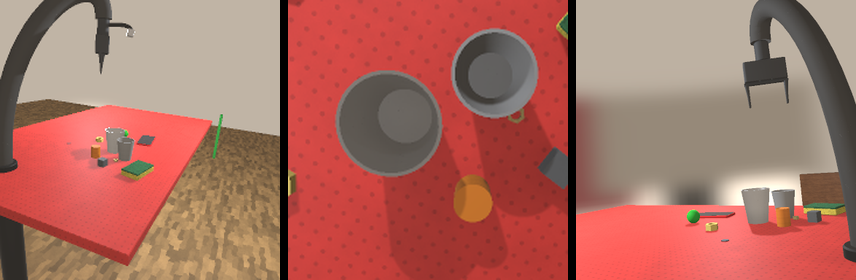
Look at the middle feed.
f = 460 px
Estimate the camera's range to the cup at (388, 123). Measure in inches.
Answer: 18.6
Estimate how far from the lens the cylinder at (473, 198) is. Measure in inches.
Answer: 16.9
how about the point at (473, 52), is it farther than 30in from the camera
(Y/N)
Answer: N.
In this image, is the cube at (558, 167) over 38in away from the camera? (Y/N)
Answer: N.
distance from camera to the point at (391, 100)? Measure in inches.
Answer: 18.5
